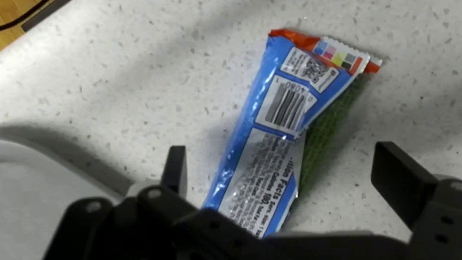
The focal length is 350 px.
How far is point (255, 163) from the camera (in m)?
0.165
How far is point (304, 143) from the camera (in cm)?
16.0
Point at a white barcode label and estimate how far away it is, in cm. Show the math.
Pixel: (288, 102)
Endpoints: (278, 130), (297, 83)
Size in the image = sqrt((297 - 278)^2 + (130 - 83)^2) = 51 px
Real size ≈ 2.3 cm
Distance = focal length * real size / size in the image = 350 * 2.3 / 51 = 15.8 cm
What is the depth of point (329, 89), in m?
0.148
